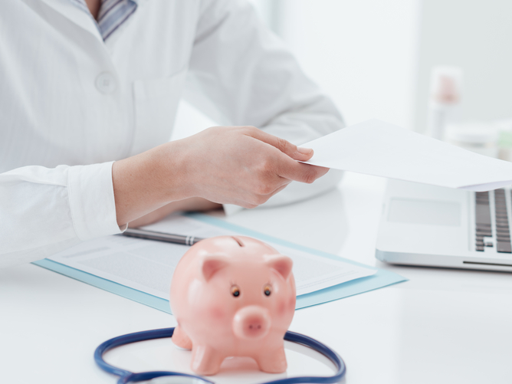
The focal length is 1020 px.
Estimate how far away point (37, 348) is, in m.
0.778
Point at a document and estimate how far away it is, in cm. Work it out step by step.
Location: (165, 256)
Endpoints: (53, 256), (375, 270)
Apparent size = sqrt((375 - 53)**2 + (270 - 256)**2) = 322 px
True size ~ 29.8 cm
Distance = focal length * true size / apparent size = 1020 * 29.8 / 322 = 94.4 cm
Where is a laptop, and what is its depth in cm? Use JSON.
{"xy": [500, 209], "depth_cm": 110.1}
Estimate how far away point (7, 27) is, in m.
0.983
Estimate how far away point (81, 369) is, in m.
0.753
